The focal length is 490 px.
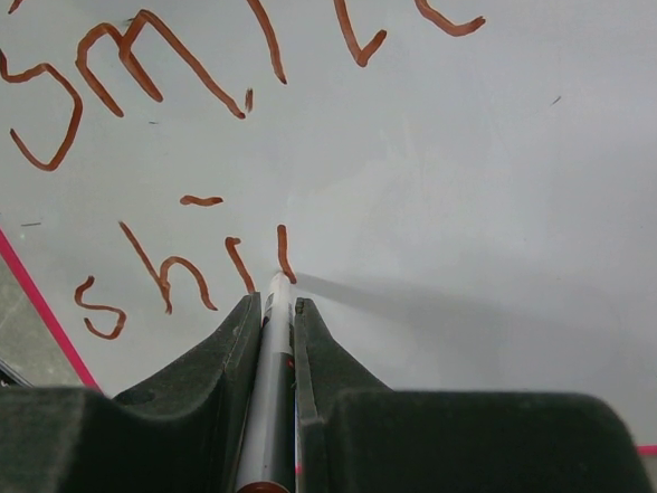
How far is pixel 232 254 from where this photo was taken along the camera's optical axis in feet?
0.641

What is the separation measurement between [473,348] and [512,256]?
0.049 metres

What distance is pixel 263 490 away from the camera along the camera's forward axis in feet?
0.240

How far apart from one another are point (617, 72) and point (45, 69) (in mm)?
184

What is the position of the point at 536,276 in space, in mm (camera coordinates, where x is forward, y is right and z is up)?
(196, 82, -12)

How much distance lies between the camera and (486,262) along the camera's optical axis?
0.633 feet

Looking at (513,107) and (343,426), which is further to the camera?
(513,107)

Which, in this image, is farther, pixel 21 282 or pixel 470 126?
pixel 21 282

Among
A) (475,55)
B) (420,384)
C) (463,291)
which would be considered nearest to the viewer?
(475,55)

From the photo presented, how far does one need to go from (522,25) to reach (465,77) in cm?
2.1

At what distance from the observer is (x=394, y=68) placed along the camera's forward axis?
15.5 cm

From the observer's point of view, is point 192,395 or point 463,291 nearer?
point 192,395

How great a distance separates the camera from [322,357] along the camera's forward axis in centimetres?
9.6

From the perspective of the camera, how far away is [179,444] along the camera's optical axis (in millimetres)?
48

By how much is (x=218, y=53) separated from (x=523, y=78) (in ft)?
0.318

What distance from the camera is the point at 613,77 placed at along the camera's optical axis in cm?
15.5

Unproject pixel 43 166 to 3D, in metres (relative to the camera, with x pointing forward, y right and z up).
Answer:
(0.175, -0.108, 0.030)

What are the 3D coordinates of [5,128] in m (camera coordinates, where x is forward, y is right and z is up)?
(0.167, -0.117, 0.043)

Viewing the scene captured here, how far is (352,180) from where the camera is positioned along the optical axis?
0.577 feet

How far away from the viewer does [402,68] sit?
0.155m

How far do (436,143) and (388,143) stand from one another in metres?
0.016

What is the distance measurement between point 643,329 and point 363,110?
0.494 feet

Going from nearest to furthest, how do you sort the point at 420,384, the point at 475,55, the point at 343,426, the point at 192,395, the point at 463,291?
the point at 343,426
the point at 192,395
the point at 475,55
the point at 463,291
the point at 420,384
